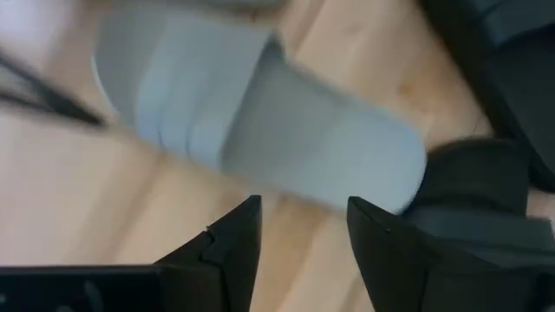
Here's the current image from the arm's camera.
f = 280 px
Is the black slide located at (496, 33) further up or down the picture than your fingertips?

Up.

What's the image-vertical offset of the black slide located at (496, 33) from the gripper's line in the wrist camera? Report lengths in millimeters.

70 millimetres up.

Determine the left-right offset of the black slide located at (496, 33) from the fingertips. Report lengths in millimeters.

125 millimetres right.

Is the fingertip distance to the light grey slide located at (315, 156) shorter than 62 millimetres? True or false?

False.

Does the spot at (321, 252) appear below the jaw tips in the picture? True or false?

True.

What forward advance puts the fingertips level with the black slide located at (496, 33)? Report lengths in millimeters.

Around 94 millimetres.

